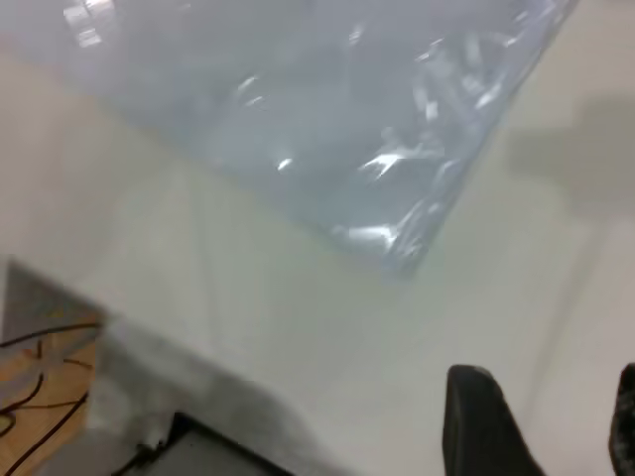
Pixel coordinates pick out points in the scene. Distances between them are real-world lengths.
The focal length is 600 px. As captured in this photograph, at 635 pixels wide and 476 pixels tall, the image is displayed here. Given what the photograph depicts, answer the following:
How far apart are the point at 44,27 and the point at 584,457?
1.393 feet

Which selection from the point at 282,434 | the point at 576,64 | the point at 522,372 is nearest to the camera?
the point at 576,64

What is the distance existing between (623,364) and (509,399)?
0.220ft

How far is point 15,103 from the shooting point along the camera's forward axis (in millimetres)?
416

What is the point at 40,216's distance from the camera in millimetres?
447

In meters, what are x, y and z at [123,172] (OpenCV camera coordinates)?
(-0.126, -0.048, 0.405)

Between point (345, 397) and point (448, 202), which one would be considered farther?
point (345, 397)

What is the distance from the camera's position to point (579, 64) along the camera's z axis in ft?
0.930

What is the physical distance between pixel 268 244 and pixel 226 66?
11.1 centimetres

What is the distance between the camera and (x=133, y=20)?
357 mm

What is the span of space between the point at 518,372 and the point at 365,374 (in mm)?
96

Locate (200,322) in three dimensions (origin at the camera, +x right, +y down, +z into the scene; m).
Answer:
(-0.079, 0.057, 0.431)

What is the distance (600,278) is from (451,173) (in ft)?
0.312

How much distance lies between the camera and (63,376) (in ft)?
1.651

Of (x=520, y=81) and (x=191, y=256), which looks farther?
(x=191, y=256)

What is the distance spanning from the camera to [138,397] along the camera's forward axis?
0.479 metres

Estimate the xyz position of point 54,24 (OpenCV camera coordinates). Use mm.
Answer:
(-160, -136, 379)

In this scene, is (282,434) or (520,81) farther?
(282,434)

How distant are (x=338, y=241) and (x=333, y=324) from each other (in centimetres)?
6.1

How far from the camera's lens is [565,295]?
0.330 metres

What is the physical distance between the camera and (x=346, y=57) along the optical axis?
0.319 m

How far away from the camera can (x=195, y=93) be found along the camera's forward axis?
14.18 inches

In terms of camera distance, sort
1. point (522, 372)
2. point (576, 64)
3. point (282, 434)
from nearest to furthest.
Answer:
1. point (576, 64)
2. point (522, 372)
3. point (282, 434)
